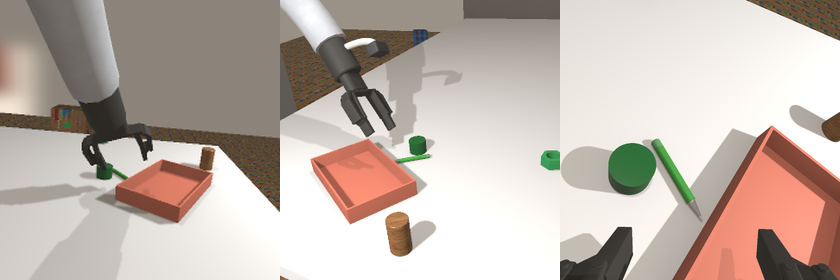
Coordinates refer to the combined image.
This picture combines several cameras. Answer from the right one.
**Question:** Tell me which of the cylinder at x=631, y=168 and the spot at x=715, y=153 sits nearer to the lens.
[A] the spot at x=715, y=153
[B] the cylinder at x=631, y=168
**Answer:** [B]

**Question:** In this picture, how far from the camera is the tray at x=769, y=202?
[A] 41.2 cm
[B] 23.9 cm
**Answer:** [B]

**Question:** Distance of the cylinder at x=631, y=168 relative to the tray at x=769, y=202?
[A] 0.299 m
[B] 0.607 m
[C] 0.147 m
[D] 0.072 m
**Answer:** [C]

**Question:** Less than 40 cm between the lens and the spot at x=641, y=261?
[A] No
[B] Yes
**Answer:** [B]

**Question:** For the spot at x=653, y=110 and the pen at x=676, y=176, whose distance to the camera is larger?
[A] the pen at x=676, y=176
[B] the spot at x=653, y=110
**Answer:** [B]

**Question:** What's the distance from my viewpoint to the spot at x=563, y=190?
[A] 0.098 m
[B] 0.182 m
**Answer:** [B]

